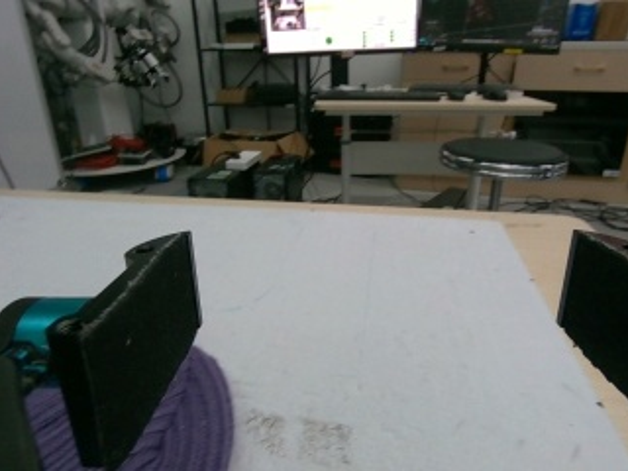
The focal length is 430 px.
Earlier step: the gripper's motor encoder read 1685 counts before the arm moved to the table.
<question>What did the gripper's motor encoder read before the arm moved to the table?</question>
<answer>It read 1685 counts.</answer>
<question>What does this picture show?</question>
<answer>A gripper's black fingers are over a white tabletop with a purple ribbed item at the left, and a desk with monitors, a round stool and robotic equipment stand in the background.</answer>
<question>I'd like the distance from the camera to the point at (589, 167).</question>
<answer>about 2332 mm</answer>
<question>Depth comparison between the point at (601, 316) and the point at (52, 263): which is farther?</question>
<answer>the point at (52, 263)</answer>
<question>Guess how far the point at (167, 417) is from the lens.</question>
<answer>about 201 mm</answer>
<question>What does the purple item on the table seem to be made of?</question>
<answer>Woven or knitted fabric</answer>
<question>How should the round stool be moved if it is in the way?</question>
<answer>Hold it firmly and keep it upright, taking care around the cables on the floor.</answer>
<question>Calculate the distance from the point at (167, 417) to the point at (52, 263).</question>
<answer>about 228 mm</answer>
